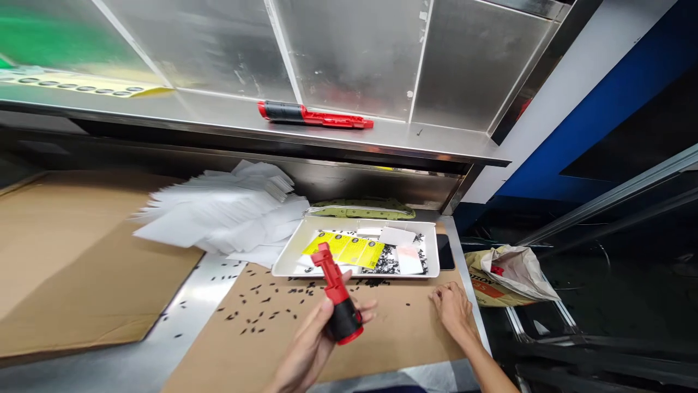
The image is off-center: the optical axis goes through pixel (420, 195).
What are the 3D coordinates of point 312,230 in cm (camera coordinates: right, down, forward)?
(-33.6, 14.4, 55.5)

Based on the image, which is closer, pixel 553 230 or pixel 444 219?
pixel 444 219

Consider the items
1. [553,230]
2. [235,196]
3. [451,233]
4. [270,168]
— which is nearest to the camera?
[235,196]

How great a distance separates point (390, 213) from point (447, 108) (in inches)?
14.75

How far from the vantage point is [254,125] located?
0.937 feet

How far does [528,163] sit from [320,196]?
2.287 ft

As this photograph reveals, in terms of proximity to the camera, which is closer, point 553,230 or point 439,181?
point 439,181

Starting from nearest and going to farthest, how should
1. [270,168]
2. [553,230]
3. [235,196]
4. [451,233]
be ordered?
[235,196], [270,168], [451,233], [553,230]

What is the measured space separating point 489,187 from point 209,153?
80.7cm

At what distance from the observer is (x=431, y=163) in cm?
56.2

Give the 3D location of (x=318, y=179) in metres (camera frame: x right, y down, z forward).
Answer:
(-0.326, -0.067, 0.568)

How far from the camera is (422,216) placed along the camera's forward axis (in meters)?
0.696

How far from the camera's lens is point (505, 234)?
1457 mm

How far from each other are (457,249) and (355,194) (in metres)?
0.425

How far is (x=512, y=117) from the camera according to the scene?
37.1cm

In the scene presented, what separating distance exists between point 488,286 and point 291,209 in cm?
97.2

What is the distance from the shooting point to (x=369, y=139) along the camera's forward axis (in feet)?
0.973

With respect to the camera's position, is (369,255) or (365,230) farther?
(365,230)

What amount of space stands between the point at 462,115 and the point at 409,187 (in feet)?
1.081

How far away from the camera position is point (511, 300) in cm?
87.4

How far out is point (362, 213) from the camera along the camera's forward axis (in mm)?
498

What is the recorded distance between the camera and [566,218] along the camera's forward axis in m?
0.701

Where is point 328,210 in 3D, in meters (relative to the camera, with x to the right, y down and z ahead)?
(-0.248, 0.053, 0.479)
